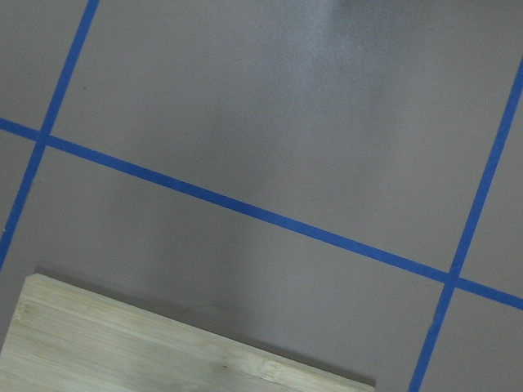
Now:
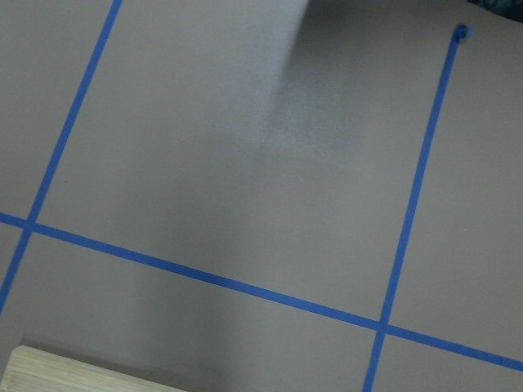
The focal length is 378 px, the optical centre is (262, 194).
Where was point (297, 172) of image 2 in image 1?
[362, 89]
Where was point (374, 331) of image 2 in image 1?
[441, 284]
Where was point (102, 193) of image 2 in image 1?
[126, 104]
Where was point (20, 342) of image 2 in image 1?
[35, 270]
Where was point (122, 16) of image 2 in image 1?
out of view
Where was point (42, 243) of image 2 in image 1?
[56, 159]
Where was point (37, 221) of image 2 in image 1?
[51, 134]
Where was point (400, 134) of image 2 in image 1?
[496, 46]
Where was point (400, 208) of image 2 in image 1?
[486, 140]
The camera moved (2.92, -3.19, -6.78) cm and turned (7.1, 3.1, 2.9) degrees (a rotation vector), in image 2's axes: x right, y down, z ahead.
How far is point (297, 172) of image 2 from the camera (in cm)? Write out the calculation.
Match in image 1: (362, 89)
Lens distortion: small
Corrected for the turn = (362, 89) rotated by (-7.1, -3.1, -2.9) degrees = (334, 135)
Parallax in x = 334 - 297 = 37 px
Pixels from centre = 334 - 262 = 72 px
Depth = (focal length × move right - pixels from centre × move ahead) / parallax = (378 × 2.92 - 72 × (-6.78)) / 37 = (1103.76 - (-488.16)) / 37 = 1591.92 / 37 = 43.0 cm
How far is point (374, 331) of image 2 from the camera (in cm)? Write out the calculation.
Match in image 1: (441, 284)
Lens distortion: small
Corrected for the turn = (441, 284) rotated by (-7.1, -3.1, -2.9) degrees = (428, 323)
Parallax in x = 428 - 374 = 54 px
Pixels from centre = 428 - 262 = 166 px
Depth = (focal length × move right - pixels from centre × move ahead) / parallax = (378 × 2.92 - 166 × (-6.78)) / 54 = (1103.76 - (-1125.48)) / 54 = 2229.24 / 54 = 41.3 cm
